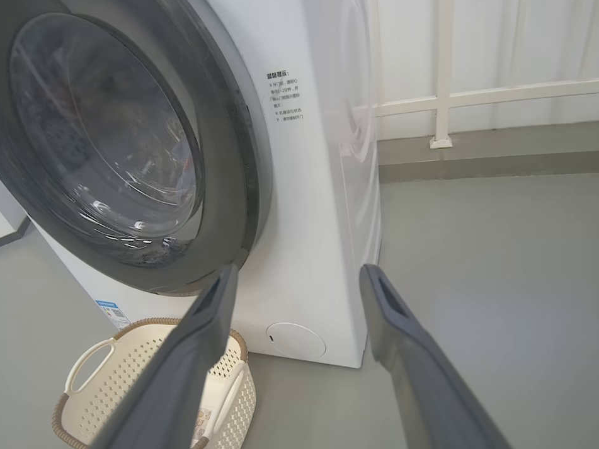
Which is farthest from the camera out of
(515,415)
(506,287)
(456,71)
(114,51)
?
(456,71)

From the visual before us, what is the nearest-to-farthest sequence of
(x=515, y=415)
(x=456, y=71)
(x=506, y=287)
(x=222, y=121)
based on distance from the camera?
(x=222, y=121) < (x=515, y=415) < (x=506, y=287) < (x=456, y=71)

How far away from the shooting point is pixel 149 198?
47.1cm

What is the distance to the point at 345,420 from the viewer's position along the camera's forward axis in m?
0.471

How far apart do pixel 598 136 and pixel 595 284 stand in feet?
1.890

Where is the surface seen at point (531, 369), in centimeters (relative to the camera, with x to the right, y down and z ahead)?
(36.1, 22.6, 47.8)

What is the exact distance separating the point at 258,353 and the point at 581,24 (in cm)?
117.6

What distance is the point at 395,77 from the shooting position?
0.983m

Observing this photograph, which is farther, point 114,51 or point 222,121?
point 114,51

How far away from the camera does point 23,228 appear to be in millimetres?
1393

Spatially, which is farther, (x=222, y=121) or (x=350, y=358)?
(x=350, y=358)

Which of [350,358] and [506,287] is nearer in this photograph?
[350,358]

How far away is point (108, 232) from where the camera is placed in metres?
0.470

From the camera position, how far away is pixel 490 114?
1030mm

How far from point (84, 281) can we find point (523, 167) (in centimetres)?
116.7

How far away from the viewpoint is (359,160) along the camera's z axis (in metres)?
0.457

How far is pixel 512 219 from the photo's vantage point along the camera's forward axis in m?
0.783

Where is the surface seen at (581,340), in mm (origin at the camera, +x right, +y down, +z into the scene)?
(458, 189, 498)

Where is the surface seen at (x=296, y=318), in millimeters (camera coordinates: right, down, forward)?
(-5, 149, 485)

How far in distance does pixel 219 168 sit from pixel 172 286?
239 mm

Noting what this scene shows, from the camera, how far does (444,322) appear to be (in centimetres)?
58.1

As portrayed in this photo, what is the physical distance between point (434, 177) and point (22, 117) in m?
1.005

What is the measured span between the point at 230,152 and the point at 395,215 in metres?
0.700
